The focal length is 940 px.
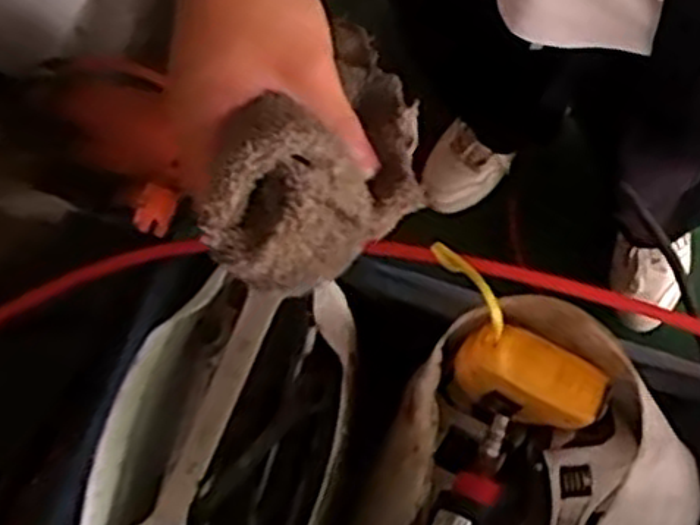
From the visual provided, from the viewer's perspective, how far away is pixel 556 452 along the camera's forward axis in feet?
1.962

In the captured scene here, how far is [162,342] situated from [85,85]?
0.571m

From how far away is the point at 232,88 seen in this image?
0.403 meters

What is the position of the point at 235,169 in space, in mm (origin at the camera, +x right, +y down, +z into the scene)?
(-40, -36, 377)

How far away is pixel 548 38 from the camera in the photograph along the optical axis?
1.574 feet

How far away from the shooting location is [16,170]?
872mm

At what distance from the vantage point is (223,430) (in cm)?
63.7

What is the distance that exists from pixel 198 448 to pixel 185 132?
0.287 meters

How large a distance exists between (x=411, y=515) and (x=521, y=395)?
93 mm

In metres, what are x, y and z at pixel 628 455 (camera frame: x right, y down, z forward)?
(0.179, 0.125, 0.595)

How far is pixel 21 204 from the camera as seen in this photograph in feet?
2.800

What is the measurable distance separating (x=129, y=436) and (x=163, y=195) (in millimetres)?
410

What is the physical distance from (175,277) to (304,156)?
12.88 inches

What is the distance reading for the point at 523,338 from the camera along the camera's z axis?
57.2cm

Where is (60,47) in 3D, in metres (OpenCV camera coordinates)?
(-0.389, -0.310, 1.455)

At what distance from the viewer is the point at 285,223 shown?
14.71 inches

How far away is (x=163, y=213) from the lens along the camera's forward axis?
102.9cm

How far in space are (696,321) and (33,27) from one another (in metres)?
1.103
